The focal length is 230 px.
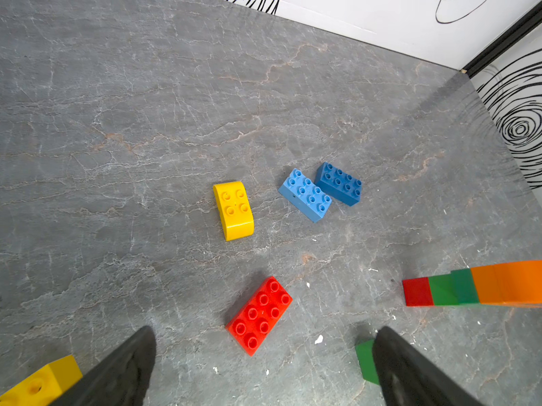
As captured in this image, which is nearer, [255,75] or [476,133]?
[255,75]

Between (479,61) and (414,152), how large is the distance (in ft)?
1.611

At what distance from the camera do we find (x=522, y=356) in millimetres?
343

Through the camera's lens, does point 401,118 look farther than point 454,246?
Yes

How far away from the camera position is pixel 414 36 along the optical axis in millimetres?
569

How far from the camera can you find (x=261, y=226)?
270 millimetres

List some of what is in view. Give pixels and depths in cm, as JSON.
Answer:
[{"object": "red brick", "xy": [259, 315], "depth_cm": 21.6}]

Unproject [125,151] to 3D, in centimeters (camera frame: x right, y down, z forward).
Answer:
(-16.0, -5.3, 24.6)

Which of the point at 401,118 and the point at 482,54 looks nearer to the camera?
the point at 401,118

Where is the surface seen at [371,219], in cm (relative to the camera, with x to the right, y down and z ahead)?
(14.8, 2.2, 33.7)

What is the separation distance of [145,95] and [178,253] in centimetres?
19.1

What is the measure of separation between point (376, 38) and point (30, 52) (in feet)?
2.106

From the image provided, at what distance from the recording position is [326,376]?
235mm

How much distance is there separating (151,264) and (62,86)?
214 mm

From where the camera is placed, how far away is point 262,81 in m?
0.361

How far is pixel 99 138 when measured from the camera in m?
0.241

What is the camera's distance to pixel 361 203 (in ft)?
1.120

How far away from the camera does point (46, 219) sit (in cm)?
20.0
